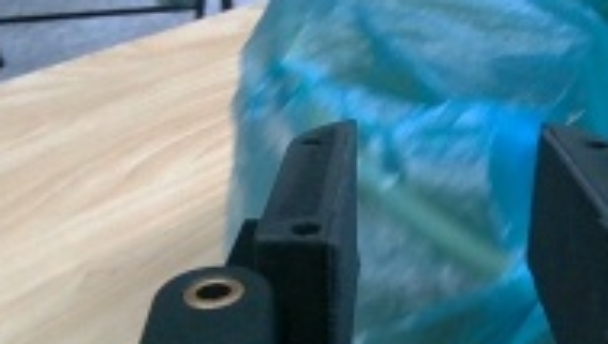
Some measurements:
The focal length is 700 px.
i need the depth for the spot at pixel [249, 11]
23.5 inches

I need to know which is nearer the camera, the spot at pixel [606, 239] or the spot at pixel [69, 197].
the spot at pixel [606, 239]

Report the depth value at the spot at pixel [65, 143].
17.9 inches

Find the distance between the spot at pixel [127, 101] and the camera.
19.3 inches

